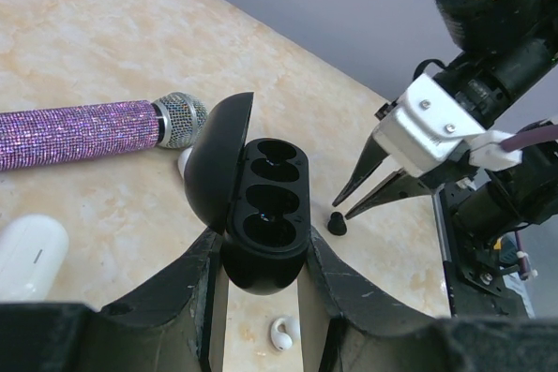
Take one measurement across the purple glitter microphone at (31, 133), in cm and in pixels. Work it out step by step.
Actual size ≈ 3.7 cm
Endpoints: (29, 112), (34, 165)
Size in the image = √((34 - 29)² + (165 - 112)²) = 53 px
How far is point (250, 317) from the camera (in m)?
0.302
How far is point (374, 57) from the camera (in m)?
0.729
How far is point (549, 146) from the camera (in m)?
0.426
